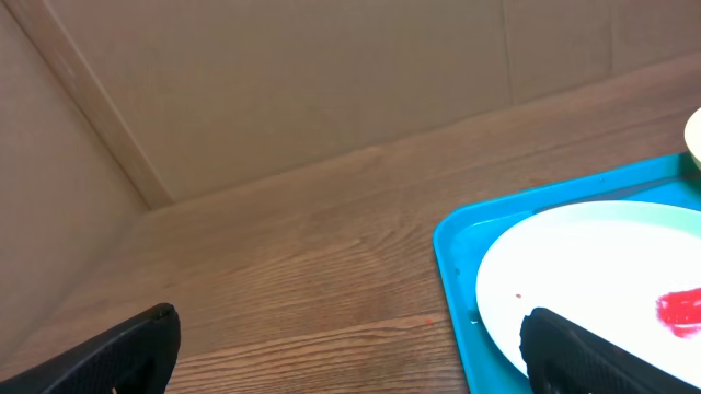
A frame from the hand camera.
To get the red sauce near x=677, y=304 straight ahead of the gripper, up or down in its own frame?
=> down
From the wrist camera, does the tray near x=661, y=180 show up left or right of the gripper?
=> right
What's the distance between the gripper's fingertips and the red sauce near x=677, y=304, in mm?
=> about 250 mm
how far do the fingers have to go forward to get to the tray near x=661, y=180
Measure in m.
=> about 0.230 m
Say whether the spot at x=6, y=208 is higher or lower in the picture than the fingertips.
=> higher
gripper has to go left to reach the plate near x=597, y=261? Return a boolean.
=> false
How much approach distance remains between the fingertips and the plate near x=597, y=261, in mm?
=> about 153 mm
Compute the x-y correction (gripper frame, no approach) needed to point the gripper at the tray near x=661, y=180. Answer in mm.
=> 285 mm right / 56 mm down
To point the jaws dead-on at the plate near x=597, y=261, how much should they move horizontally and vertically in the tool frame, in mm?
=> 190 mm right / 92 mm down
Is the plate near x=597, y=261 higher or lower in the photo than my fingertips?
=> higher
